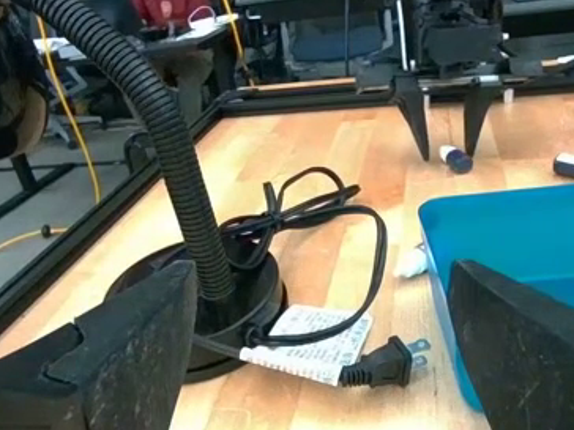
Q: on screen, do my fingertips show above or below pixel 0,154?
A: Below
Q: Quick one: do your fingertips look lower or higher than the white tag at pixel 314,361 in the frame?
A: Higher
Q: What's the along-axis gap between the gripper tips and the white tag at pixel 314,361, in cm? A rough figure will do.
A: About 13 cm
